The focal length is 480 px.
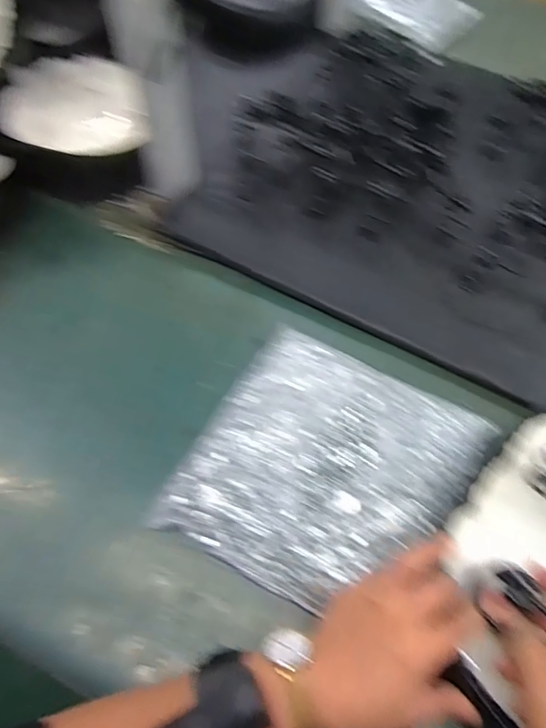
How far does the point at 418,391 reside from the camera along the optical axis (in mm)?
499

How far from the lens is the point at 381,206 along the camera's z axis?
621mm

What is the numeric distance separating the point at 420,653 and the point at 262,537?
158mm

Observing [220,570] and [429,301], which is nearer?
[220,570]

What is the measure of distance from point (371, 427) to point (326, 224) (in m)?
0.31

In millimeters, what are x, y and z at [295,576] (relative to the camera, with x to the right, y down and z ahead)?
(21, 183, 418)

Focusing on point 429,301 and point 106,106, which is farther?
point 106,106

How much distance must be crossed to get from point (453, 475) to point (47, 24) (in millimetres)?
848

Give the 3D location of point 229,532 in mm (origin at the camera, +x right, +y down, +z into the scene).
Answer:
(-37, 149, 433)

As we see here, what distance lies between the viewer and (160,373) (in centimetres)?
60.9

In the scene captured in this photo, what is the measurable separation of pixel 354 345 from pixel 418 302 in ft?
0.33

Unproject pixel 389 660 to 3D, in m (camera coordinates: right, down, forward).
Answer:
(0.078, 0.196, 0.320)

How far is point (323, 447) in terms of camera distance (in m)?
0.47

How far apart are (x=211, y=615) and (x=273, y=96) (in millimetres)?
655

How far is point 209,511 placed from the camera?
1.446 feet

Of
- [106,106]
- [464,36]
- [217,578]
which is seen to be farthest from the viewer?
[464,36]

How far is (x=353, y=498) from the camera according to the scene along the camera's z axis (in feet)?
1.43

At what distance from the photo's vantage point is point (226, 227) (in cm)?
64.3

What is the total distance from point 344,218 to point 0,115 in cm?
45.9

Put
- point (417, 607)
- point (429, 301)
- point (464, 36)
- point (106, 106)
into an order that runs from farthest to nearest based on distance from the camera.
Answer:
1. point (464, 36)
2. point (106, 106)
3. point (429, 301)
4. point (417, 607)

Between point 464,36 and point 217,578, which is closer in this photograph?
point 217,578

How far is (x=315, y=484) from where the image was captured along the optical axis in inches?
17.60

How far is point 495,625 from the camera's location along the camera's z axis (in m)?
0.34
